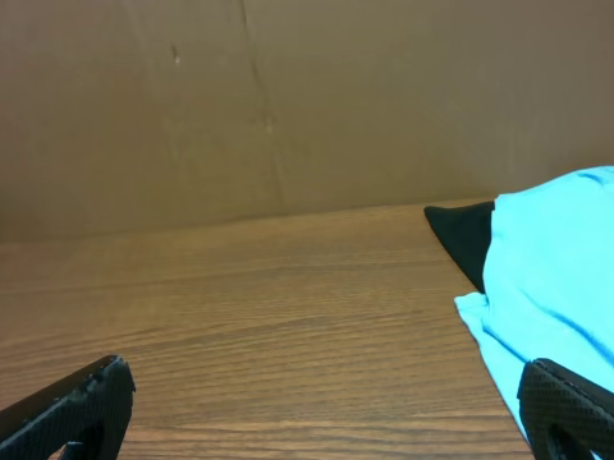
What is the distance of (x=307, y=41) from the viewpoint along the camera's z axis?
53.8 cm

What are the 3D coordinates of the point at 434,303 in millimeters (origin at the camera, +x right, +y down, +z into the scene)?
(125, 72, 402)

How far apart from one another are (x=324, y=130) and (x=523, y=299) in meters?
0.35

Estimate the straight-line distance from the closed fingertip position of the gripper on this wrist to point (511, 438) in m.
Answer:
0.24

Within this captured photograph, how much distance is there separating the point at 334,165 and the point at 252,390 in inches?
14.41

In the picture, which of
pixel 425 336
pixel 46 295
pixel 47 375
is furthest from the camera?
pixel 46 295

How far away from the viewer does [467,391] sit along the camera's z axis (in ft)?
0.99

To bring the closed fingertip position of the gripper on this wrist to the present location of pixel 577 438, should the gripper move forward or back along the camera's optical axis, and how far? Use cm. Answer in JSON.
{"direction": "back", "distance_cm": 2.2}

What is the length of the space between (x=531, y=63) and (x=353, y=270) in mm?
367

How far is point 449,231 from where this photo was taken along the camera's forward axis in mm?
515

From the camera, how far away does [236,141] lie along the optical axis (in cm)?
60.4

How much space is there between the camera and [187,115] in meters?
0.59

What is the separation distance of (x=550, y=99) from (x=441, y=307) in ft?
1.20

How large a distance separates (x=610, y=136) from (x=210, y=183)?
590 mm

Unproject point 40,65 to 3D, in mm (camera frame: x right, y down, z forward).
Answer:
(-356, -220, 565)

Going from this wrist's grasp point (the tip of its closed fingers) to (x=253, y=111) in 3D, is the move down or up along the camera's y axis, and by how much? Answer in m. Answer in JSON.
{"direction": "up", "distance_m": 0.200}

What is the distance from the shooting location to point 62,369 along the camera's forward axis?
39.6 centimetres

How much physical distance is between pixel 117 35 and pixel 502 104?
52.1 cm

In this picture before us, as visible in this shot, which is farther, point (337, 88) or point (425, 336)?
point (337, 88)

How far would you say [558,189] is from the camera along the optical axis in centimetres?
53.4

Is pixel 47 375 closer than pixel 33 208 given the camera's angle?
Yes

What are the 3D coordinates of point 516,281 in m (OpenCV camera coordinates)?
(0.204, 0.050, 0.395)

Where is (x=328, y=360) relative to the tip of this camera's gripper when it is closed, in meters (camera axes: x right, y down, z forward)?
(0.014, 0.077, 0.260)

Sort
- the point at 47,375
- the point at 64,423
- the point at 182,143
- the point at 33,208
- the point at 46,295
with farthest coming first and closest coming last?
the point at 33,208
the point at 182,143
the point at 46,295
the point at 47,375
the point at 64,423

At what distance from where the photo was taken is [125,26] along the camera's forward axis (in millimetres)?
535

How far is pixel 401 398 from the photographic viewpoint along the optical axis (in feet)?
1.01

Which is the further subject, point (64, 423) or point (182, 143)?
point (182, 143)
